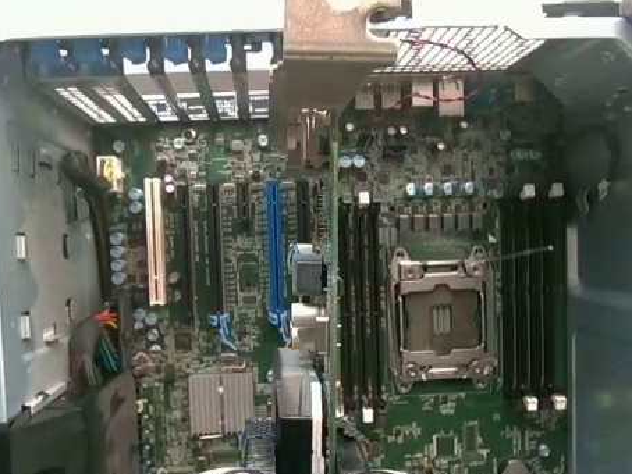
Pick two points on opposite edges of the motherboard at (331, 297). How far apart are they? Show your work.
True size ≈ 31.1 cm
Endpoints: (119, 308), (563, 287)
Size in pixels = √((563 − 119)² + (308 − 287)²) = 444 px
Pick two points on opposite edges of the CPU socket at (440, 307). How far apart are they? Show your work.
True size ≈ 8.4 cm
Endpoints: (439, 262), (443, 380)
Size in pixels = √((443 − 439)² + (380 − 262)²) = 118 px
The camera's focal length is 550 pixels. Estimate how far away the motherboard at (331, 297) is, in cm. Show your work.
Distance = focal length × true size / size in pixels = 550 × 31.1 / 444 = 38.5 cm
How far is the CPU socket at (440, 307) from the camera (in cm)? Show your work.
Distance = focal length × true size / size in pixels = 550 × 8.4 / 118 = 39.2 cm
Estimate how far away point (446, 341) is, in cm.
38.7
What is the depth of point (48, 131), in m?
0.297
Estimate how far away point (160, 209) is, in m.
0.370
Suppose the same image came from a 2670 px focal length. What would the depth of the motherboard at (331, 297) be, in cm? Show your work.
Distance = focal length × true size / size in pixels = 2670 × 31.1 / 444 = 187.0 cm
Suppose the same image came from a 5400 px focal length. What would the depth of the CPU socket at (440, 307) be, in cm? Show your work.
Distance = focal length × true size / size in pixels = 5400 × 8.4 / 118 = 384.4 cm
